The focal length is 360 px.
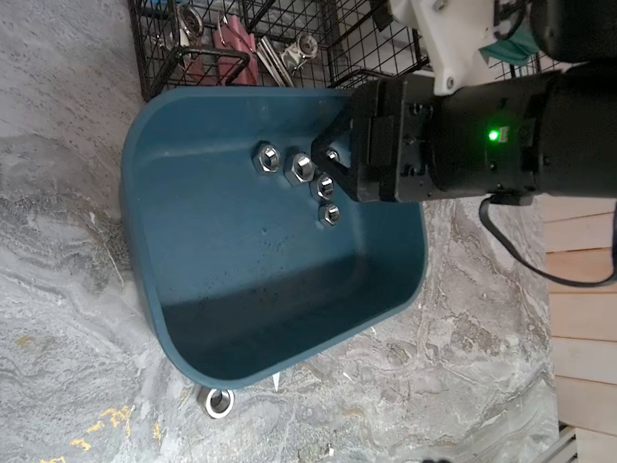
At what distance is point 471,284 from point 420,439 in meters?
0.195

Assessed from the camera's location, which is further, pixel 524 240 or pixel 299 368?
pixel 524 240

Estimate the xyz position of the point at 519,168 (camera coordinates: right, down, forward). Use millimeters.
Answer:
(95, -26, 192)

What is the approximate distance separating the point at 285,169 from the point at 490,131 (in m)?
0.155

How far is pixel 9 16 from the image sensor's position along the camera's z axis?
0.653ft

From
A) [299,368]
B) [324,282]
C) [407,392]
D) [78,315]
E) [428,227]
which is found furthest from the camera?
[428,227]

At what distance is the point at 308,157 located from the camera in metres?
0.318

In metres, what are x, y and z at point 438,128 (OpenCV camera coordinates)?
(0.069, -0.052, 0.222)

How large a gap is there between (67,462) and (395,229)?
0.294 meters

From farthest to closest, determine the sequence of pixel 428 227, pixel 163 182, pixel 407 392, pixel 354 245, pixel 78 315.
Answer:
pixel 428 227
pixel 407 392
pixel 354 245
pixel 163 182
pixel 78 315

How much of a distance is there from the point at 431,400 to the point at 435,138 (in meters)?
0.312

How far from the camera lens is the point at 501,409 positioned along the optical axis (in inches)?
20.59

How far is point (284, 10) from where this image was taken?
1.088ft

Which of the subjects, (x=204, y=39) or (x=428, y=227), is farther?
(x=428, y=227)

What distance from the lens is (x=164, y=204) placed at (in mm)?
243

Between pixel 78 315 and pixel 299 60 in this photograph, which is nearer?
pixel 78 315

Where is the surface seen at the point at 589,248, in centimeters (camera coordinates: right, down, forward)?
(43.1, 3.0, 65.5)

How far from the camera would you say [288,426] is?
11.61 inches

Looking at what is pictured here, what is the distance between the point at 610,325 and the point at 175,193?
695 millimetres

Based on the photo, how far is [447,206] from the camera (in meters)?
0.481

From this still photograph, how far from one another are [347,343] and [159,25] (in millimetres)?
291

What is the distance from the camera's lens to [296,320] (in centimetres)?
29.2

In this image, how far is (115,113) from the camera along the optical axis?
232 mm
